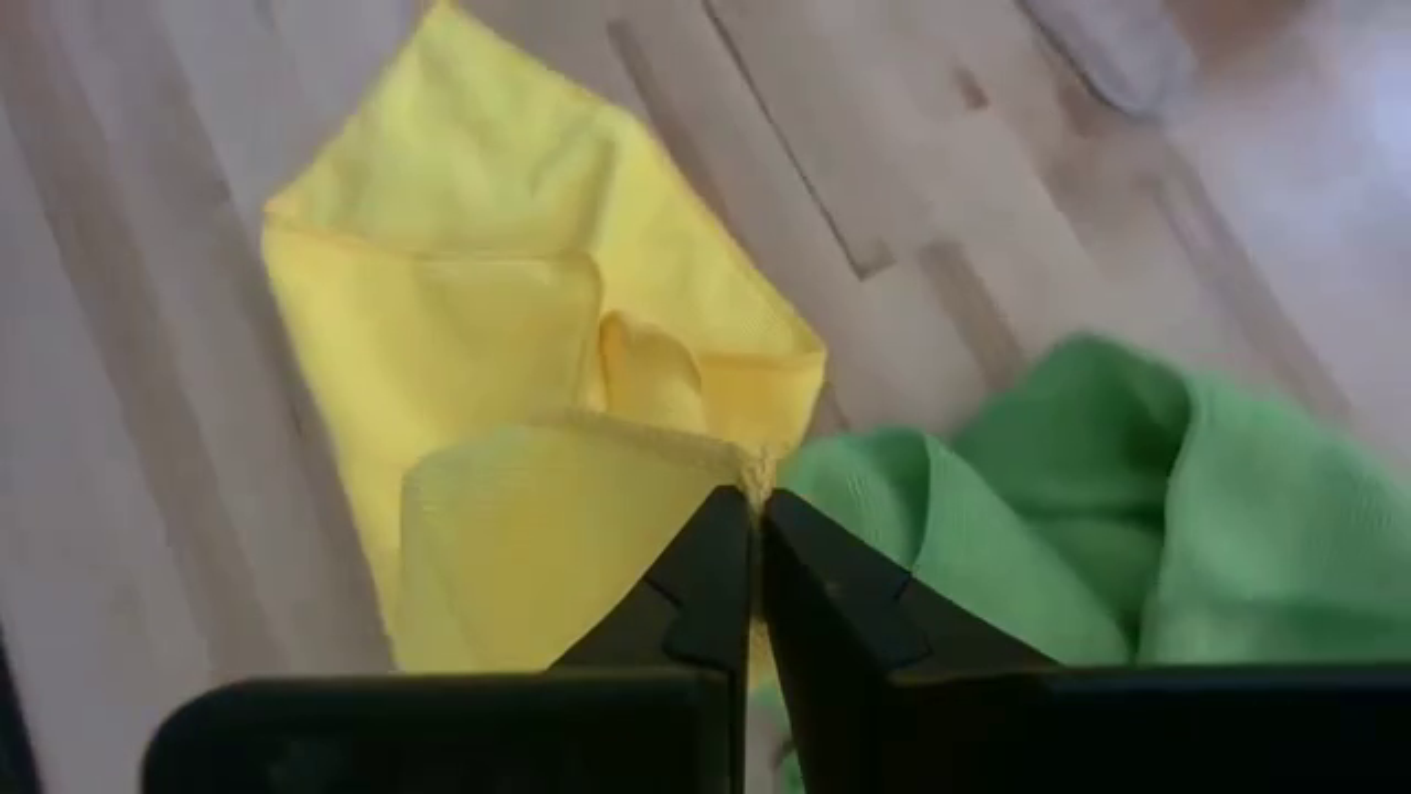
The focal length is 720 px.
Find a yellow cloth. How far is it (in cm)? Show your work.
Position in the image: (516, 283)
Endpoints: (340, 468), (676, 172)
Size in pixels = √((676 − 340)² + (468 − 172)²) = 448 px
True size ≈ 18.3 cm
Distance = focal length × true size / size in pixels = 720 × 18.3 / 448 = 29.4 cm
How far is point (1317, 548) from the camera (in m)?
0.234
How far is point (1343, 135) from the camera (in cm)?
30.0
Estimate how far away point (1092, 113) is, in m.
0.308
